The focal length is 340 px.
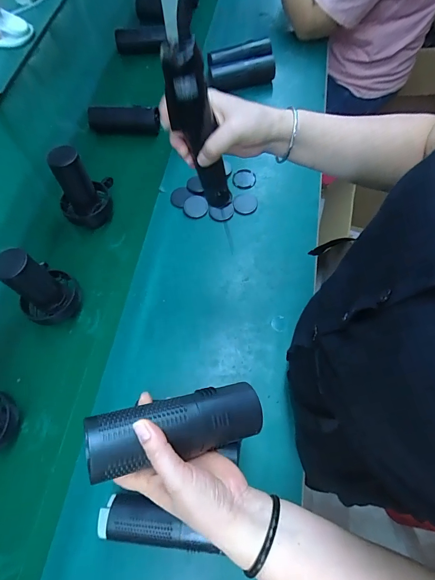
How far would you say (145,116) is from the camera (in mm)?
762

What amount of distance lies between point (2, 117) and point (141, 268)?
2.199 feet

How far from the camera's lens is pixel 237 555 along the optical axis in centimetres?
26.5

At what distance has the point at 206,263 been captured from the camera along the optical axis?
2.138ft

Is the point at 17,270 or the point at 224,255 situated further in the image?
the point at 224,255

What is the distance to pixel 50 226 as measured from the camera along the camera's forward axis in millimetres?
1137

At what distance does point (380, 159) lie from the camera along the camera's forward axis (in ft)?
1.31

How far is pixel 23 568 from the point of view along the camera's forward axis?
22.87 inches

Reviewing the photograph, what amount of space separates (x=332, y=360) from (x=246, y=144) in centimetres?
24.4

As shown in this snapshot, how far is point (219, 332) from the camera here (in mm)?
599

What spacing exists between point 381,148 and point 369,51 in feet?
2.50

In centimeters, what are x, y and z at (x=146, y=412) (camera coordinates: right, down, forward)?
(-6.5, 11.1, 30.7)

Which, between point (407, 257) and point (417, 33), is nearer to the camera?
point (407, 257)

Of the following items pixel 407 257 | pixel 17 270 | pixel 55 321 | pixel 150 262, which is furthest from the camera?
pixel 150 262

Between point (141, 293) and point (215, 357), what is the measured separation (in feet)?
0.58

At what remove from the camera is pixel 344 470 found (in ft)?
1.26

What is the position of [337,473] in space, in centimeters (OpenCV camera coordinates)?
(14.3, 21.8, 40.3)

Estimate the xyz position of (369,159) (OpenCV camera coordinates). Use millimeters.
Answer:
(180, -154, 400)

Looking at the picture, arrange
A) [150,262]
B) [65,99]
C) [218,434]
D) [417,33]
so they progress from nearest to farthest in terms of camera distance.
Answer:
[218,434], [150,262], [417,33], [65,99]

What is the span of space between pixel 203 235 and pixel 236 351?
244 mm

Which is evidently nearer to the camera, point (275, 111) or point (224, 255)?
point (275, 111)

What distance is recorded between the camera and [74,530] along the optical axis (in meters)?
0.50

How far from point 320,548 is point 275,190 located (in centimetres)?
61.6
